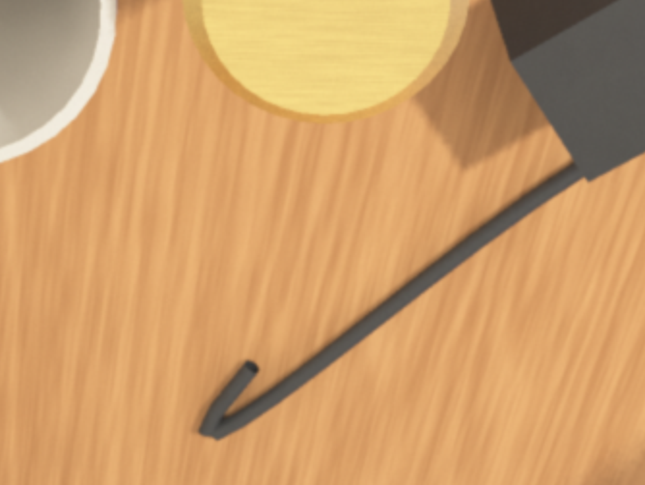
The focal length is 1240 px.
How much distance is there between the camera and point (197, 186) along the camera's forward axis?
398 mm

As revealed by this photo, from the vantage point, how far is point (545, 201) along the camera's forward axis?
0.395m

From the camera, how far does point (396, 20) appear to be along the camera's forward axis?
223 millimetres

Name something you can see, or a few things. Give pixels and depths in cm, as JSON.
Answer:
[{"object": "cube", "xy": [609, 51], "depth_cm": 32.4}]

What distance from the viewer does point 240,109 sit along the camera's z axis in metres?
0.383

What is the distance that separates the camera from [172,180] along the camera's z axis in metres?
0.397

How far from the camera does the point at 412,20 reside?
22.3 centimetres

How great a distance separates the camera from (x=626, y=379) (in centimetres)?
44.2

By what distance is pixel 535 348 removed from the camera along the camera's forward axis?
435mm
